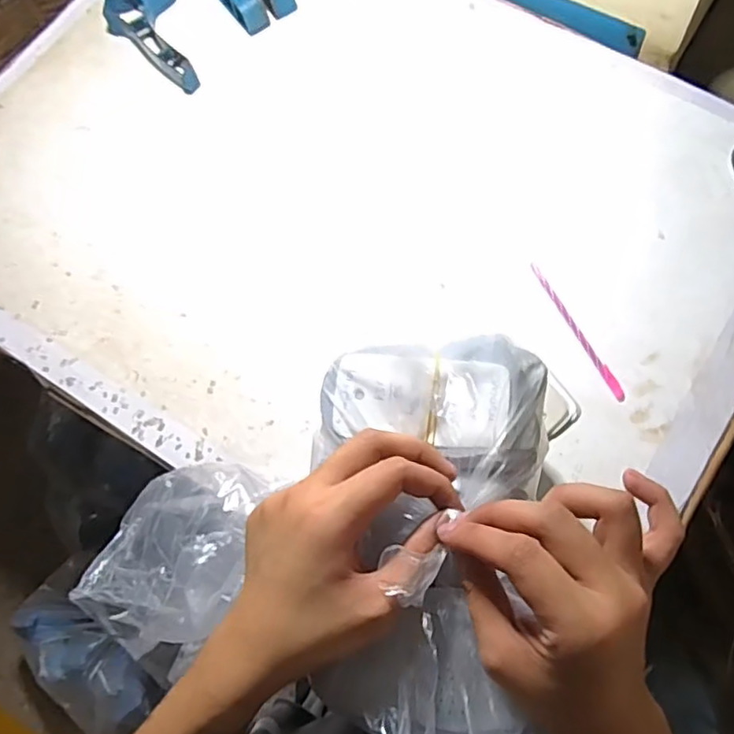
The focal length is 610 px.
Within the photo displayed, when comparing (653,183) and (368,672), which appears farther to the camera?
(653,183)

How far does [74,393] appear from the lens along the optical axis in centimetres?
71.5

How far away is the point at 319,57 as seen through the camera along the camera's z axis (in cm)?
84.4

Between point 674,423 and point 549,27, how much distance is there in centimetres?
55.5

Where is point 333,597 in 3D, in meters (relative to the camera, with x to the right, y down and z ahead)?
(-0.015, 0.112, 0.292)

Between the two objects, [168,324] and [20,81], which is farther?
[20,81]

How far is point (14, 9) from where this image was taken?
148.0 cm

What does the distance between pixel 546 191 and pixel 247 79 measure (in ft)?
1.350

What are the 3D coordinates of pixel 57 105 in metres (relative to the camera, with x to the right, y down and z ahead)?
(-0.390, -0.329, 0.850)

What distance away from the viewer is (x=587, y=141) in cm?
75.7

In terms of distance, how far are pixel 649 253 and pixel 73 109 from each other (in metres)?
0.731

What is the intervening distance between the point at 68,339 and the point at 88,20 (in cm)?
45.8

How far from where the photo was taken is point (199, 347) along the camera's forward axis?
27.75 inches

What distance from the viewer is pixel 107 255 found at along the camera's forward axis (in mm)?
760

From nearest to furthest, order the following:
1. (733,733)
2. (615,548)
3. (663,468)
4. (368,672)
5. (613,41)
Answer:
(615,548), (368,672), (663,468), (613,41), (733,733)

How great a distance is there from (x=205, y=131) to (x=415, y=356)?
1.848ft

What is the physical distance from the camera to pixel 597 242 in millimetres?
684

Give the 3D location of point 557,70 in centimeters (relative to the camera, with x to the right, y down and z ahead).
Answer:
(25.2, -38.3, 80.2)

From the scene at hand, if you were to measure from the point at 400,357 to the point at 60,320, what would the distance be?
0.528 metres

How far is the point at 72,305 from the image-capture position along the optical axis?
0.750m

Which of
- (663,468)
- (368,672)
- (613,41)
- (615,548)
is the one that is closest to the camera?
(615,548)

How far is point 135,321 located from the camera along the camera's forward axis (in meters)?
0.728
